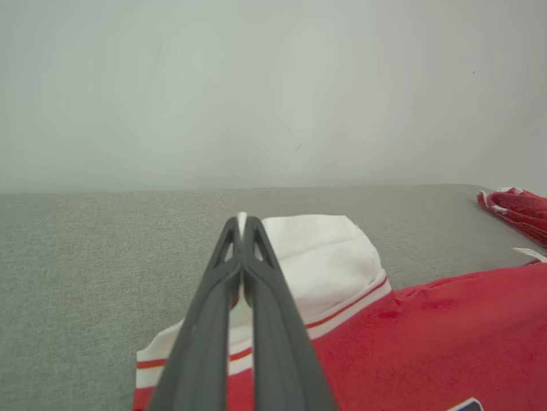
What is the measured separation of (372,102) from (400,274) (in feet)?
1.260

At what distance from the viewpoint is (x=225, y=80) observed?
404 mm

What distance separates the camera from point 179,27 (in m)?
0.339

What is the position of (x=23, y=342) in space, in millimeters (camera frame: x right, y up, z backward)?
(-137, -76, -134)

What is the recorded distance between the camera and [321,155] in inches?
22.37

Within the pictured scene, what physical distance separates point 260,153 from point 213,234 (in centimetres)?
27.6

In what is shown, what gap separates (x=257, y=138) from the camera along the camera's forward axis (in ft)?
1.581

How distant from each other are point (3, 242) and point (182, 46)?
0.306m

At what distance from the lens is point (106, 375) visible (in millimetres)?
136

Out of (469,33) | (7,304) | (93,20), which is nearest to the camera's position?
(7,304)

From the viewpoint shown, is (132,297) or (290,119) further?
(290,119)

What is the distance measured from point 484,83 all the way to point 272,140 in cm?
51.0

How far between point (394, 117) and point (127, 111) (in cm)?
50.4

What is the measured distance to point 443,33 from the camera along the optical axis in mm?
534

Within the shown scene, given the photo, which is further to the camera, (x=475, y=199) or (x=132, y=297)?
(x=475, y=199)

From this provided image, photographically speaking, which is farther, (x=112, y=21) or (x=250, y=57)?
(x=250, y=57)

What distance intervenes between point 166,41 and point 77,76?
122mm

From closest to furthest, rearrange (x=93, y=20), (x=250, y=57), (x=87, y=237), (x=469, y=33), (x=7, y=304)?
(x=7, y=304) < (x=87, y=237) < (x=93, y=20) < (x=250, y=57) < (x=469, y=33)

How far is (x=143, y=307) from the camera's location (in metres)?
0.174

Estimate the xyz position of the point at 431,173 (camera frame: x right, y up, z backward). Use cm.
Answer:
(38.7, 7.9, -73.4)

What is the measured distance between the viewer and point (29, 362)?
12.8cm

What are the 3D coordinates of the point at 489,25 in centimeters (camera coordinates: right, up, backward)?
(42.4, 35.4, -56.7)

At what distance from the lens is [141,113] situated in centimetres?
37.2
